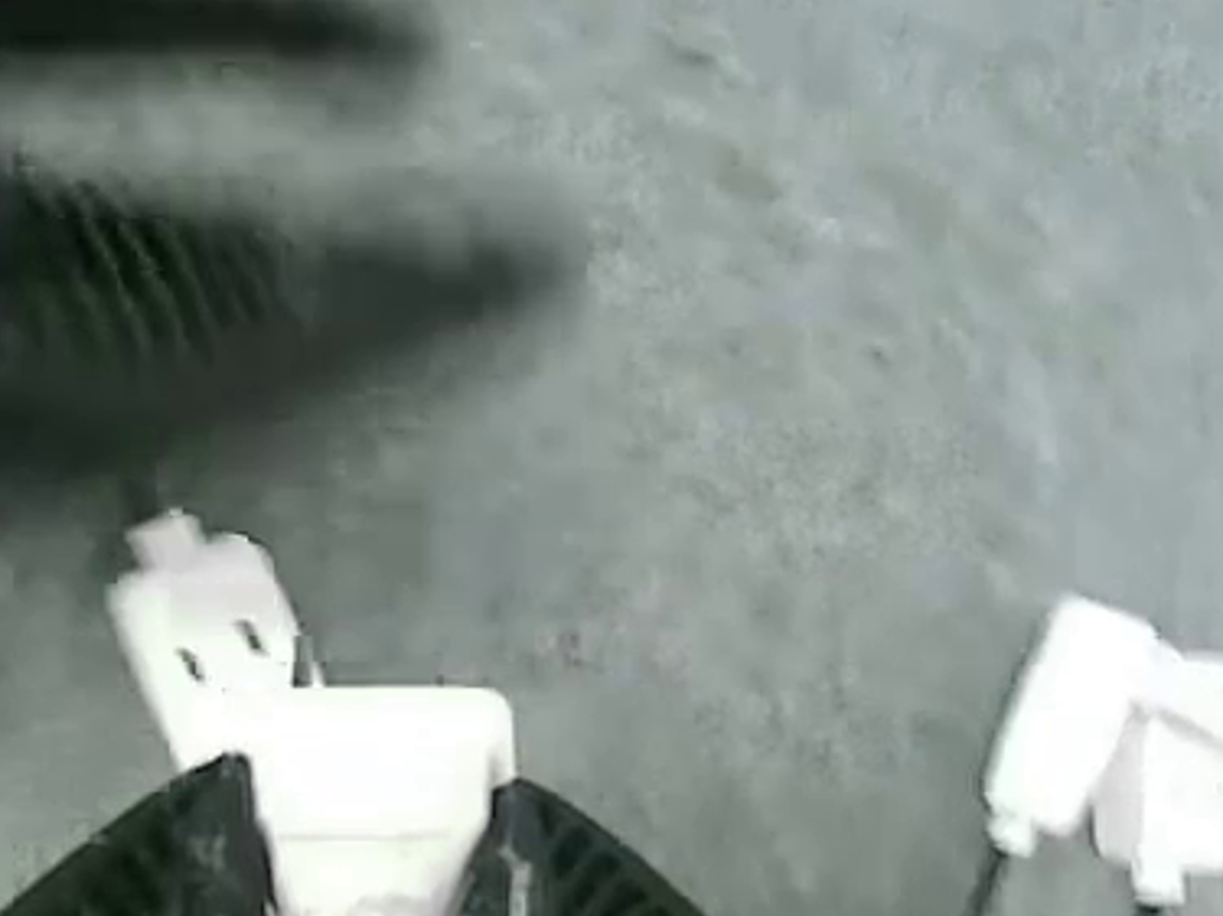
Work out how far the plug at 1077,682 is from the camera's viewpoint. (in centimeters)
In camera coordinates, the plug at 1077,682 has a depth of 32.1cm.
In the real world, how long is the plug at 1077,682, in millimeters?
Measured along its longest side, the plug at 1077,682 is about 59mm.
